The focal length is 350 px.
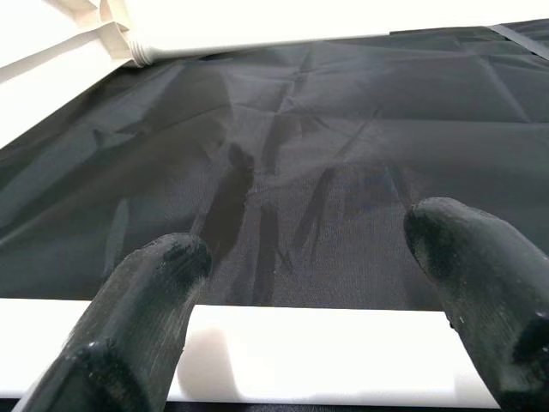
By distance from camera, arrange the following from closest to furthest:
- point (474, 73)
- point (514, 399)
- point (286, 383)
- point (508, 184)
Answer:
point (514, 399) < point (286, 383) < point (508, 184) < point (474, 73)

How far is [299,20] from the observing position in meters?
0.51

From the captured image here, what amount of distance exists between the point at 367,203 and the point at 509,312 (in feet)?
0.47

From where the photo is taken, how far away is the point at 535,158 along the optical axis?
0.724ft

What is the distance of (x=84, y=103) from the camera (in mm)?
379

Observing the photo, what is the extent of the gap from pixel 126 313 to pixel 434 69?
38.6cm

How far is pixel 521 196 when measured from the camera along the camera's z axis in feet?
0.63

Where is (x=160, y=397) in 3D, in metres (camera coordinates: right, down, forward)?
(-0.024, 0.042, 0.072)

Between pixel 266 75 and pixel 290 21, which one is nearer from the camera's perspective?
pixel 266 75

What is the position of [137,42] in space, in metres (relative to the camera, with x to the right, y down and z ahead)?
(-0.203, -0.235, 0.512)

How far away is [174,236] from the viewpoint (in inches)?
3.53

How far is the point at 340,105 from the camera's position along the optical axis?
0.31 m

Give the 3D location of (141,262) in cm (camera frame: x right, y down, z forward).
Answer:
(-2.9, 1.4, 7.5)

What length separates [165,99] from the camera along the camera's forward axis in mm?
349

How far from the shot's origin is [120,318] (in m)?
0.06

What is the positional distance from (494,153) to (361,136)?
89 millimetres

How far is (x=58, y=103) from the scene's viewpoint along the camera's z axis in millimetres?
353

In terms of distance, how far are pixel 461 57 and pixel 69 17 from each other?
1.423 feet

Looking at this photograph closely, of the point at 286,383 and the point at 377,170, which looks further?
the point at 377,170

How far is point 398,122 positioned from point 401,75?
108 mm

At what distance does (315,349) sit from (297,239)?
0.216 ft

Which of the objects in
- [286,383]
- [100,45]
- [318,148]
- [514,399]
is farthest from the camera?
[100,45]

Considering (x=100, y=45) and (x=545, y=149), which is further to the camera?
(x=100, y=45)
